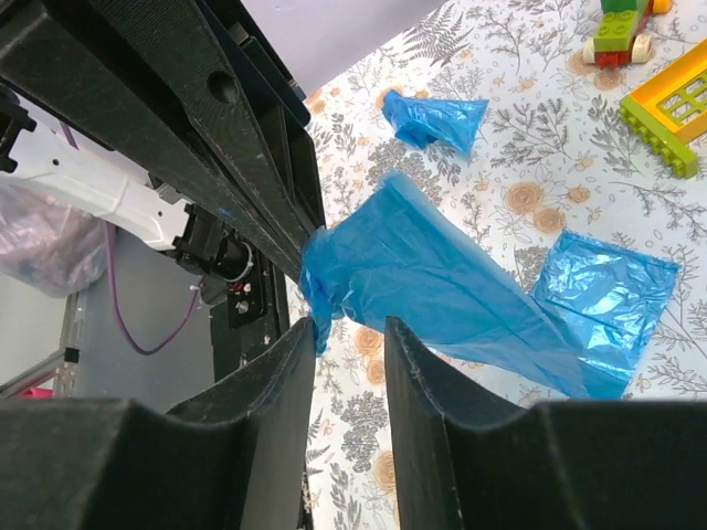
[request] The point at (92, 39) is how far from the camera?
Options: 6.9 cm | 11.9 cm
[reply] 11.9 cm
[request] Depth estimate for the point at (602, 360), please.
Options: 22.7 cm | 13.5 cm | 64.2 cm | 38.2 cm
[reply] 38.2 cm
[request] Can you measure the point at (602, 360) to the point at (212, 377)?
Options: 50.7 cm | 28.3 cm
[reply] 50.7 cm
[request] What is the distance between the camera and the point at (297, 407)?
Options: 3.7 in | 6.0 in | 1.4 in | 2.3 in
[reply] 3.7 in
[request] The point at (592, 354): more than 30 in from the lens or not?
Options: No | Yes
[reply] No
